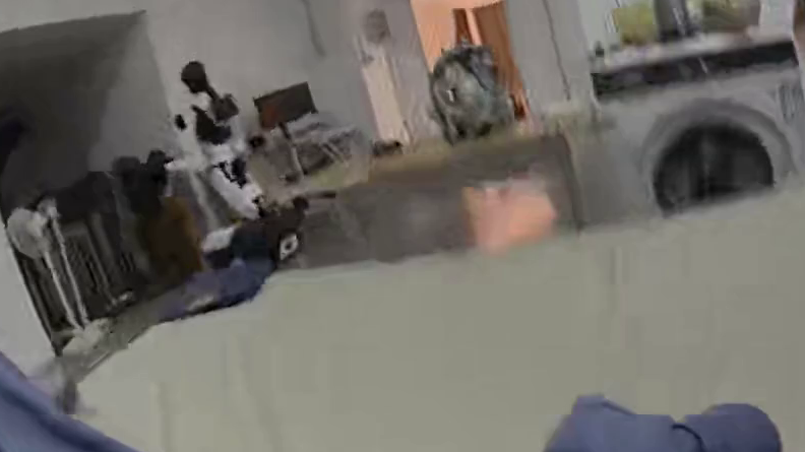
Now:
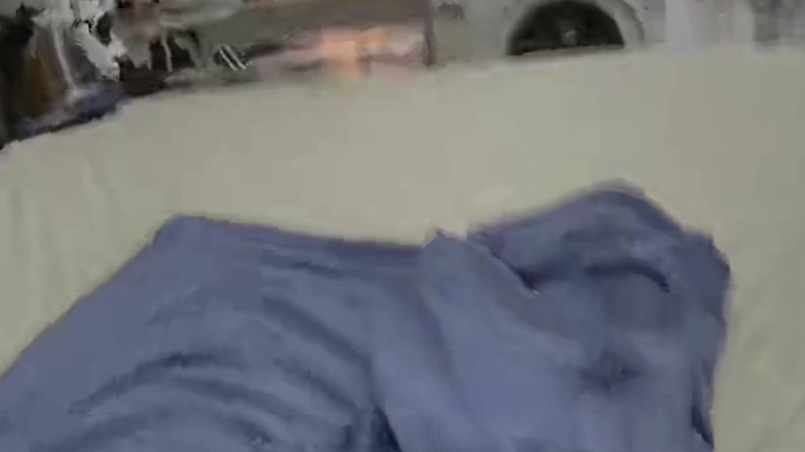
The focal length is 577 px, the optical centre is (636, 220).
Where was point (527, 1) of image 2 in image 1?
[667, 132]
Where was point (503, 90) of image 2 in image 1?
[664, 263]
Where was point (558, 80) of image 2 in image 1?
[721, 246]
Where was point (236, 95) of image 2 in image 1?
[376, 276]
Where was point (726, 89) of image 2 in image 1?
out of view
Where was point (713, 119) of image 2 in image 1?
out of view
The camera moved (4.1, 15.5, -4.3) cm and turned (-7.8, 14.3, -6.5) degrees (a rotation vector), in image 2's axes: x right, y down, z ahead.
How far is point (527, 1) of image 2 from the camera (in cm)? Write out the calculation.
Same point in image 1: (667, 132)
Lens distortion: too large to triangulate
Estimated depth ≈ 155.6 cm
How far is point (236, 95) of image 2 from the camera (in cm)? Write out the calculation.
Same point in image 1: (376, 276)
Lens distortion: too large to triangulate
Estimated depth ≈ 99.0 cm
